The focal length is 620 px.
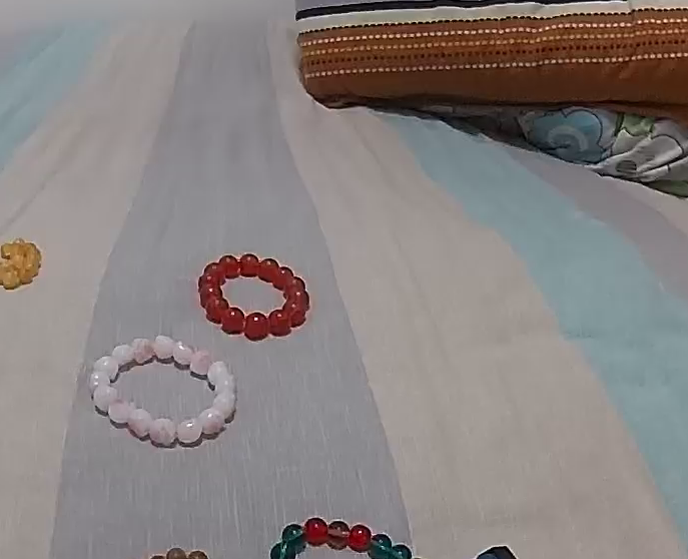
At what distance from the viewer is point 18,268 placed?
1.196ft

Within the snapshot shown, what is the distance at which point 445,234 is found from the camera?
0.500m

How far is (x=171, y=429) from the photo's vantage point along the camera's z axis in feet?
0.856

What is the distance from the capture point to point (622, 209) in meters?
0.664

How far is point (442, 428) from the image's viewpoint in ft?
0.985

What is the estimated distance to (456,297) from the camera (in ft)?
1.359

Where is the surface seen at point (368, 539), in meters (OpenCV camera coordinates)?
(0.012, 0.104, 0.234)

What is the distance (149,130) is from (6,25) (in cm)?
72.6

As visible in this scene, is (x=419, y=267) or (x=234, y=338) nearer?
(x=234, y=338)

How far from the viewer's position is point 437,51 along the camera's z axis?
0.799 m

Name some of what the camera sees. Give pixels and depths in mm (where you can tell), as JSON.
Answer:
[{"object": "striped pillow", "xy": [508, 23], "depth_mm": 766}, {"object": "pink bead bracelet", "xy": [164, 391]}, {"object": "red bead bracelet", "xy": [254, 294]}]

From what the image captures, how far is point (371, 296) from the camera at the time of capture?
398 millimetres

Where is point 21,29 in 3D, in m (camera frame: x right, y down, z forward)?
(-0.626, -0.546, 1.077)

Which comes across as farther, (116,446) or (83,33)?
(83,33)

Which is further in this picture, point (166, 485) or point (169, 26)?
point (169, 26)

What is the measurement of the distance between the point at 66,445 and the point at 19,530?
1.99 inches

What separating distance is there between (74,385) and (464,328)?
0.232 meters

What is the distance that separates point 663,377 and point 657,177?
50.8 cm
